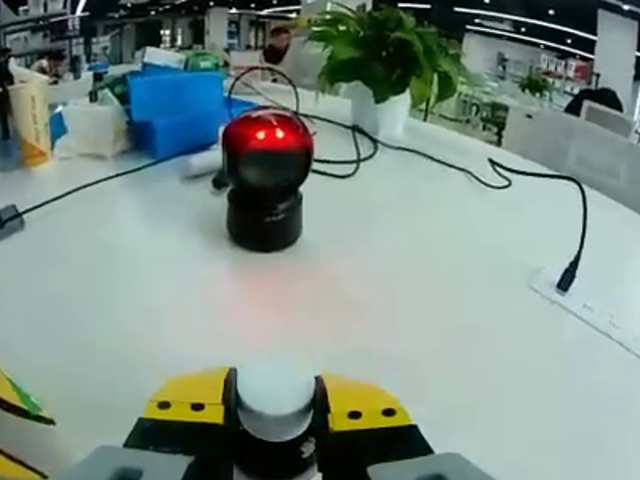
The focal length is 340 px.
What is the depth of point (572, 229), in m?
0.411
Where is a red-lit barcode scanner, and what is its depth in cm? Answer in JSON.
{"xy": [266, 180], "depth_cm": 31.0}
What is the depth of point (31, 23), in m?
3.517
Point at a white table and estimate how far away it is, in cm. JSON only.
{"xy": [432, 296], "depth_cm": 28.9}
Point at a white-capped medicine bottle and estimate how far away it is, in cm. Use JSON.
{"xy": [276, 431], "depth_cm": 8.7}
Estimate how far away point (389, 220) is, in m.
0.416
